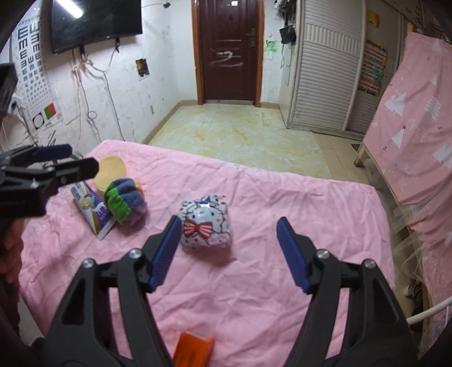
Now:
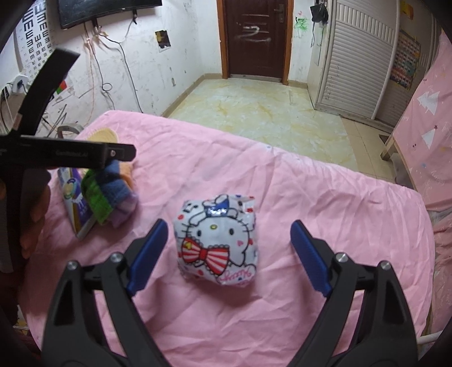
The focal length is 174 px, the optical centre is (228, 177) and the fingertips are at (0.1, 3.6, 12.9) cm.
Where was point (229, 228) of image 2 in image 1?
[211, 212]
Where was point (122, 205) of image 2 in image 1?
[138, 208]
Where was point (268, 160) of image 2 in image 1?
[235, 174]
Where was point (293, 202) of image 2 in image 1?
[253, 199]
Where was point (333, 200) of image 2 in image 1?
[282, 196]
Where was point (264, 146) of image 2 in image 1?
[232, 164]
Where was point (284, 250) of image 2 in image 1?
[248, 229]
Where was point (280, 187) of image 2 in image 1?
[244, 191]
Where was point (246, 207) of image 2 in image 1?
[220, 201]
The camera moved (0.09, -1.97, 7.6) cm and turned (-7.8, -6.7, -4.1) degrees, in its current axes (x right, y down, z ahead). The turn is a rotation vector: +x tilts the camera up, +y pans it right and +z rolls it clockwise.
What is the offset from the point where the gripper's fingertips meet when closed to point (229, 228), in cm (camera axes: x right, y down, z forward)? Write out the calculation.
Same point in image 1: (211, 212)
Lens distortion: small
With the camera's turn undone = (211, 212) rotated by (7.8, 6.7, 4.1) degrees = (230, 187)
Shift in y = 187 - 228 = -41 px
Pixels from centre = 187 - 177 = 10 px
Depth = (focal length × move down - pixels from centre × move ahead) / shift = (174 × (-1.97) - 10 × 7.6) / (-41) = (-342.78 - 76) / (-41) = -418.78 / (-41) = 10.2 cm
Right of the camera = (x - centre x) × depth / focal length = (229 - 228) × 10.2 / 174 = 0.1 cm
Down from the camera = (y - centre y) × depth / focal length = (228 - 177) × 10.2 / 174 = 3.0 cm
Offset = (right, down, depth) - fingertips = (0.1, 3.0, 10.2) - (0.1, 3.6, 12.9) = (0.0, -0.6, -2.7) cm
If I closed now, would that point be between the fingertips? maybe
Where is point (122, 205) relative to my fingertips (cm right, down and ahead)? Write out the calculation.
Same point in image 1: (138, 208)
Lens distortion: large, but it mostly cancels out here
With the camera's turn undone = (138, 208) rotated by (7.8, 6.7, 4.1) degrees = (162, 178)
Shift in x = 162 - 122 = 40 px
Pixels from centre = 162 - 228 = -66 px
Depth = (focal length × move right - pixels from centre × move ahead) / shift = (174 × 0.09 - (-66) × 7.6) / 40 = (15.66 - (-501.6)) / 40 = 517.26 / 40 = 12.9 cm
Right of the camera ≈ -9.2 cm
Down from the camera ≈ 2.4 cm
Offset = (right, down, depth) - fingertips = (-9.2, 2.4, 12.9) - (0.1, 3.6, 12.9) = (-9.3, -1.2, 0.0) cm
If I closed now, would that point be between the fingertips? no
